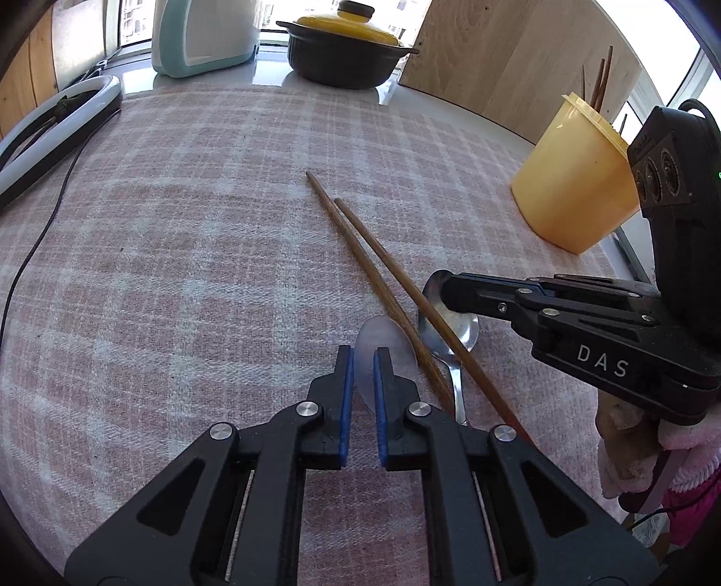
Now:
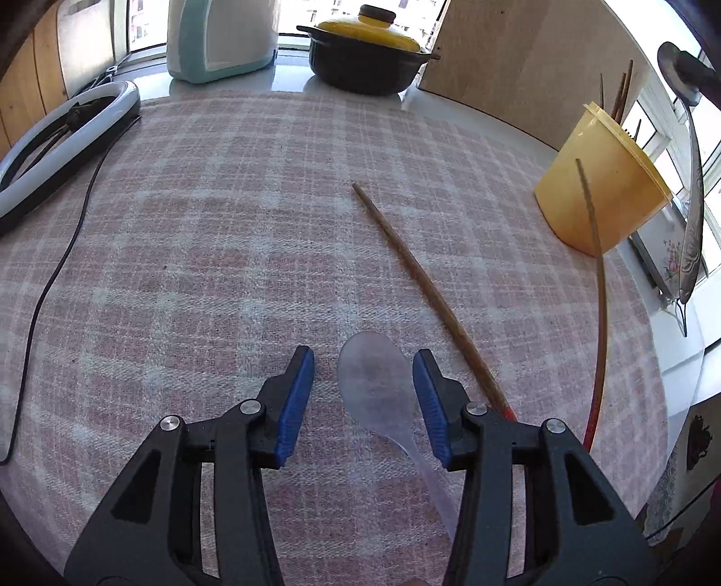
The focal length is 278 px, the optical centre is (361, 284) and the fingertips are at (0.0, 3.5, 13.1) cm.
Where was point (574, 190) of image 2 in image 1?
[552, 183]
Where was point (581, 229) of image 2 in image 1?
[560, 223]
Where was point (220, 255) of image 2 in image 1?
[171, 239]
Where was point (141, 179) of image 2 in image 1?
[112, 168]
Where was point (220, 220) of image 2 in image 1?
[176, 205]
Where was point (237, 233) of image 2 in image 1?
[190, 217]
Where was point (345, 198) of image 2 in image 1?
[300, 184]
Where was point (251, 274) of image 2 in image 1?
[196, 256]
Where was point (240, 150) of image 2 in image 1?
[205, 140]
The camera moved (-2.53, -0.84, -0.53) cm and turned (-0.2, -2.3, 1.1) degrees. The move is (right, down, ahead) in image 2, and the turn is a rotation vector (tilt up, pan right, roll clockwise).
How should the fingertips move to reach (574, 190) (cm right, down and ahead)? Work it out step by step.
In image 1: (552, 183)
Lens distortion: too large to triangulate
Depth ≈ 20.8 cm
Right of the camera ≈ 21.6 cm
Down from the camera ≈ -9.5 cm
Offset = (right, down, depth) - fingertips = (21.6, -9.5, 20.8) - (0.0, 3.5, 13.1) = (21.6, -13.0, 7.7) cm
Between the fingers? no
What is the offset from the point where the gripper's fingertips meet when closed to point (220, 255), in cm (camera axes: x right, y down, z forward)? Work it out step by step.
In image 1: (171, 239)
Lens distortion: too large to triangulate
Depth ≈ 14.0 cm
Right of the camera ≈ -7.8 cm
Down from the camera ≈ -1.6 cm
Offset = (right, down, depth) - fingertips = (-7.8, -1.6, 14.0) - (0.0, 3.5, 13.1) = (-7.8, -5.1, 0.9) cm
Between the fingers? no
